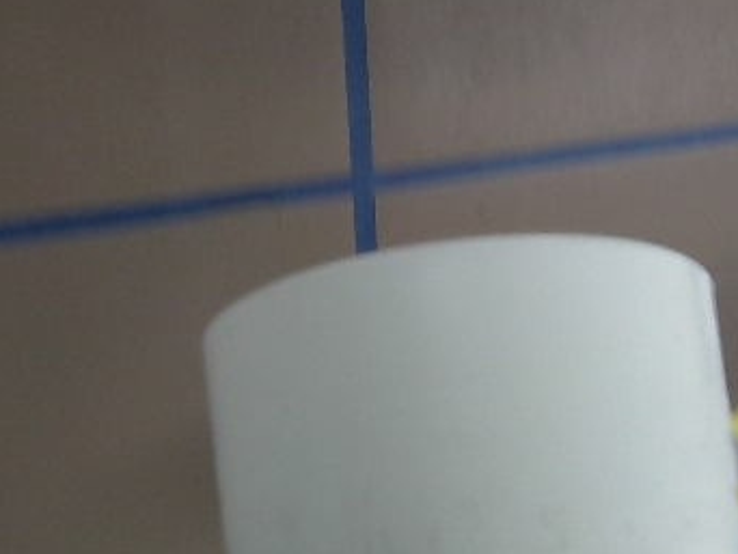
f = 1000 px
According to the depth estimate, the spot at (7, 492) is sixteen inches from the camera.
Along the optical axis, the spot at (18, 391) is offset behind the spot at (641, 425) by eleven inches.
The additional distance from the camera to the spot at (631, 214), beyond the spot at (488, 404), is fourteen inches.
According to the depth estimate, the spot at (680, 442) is six inches from the camera.
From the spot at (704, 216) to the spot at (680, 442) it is fifteen inches.
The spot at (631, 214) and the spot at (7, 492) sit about twelve inches from each other.
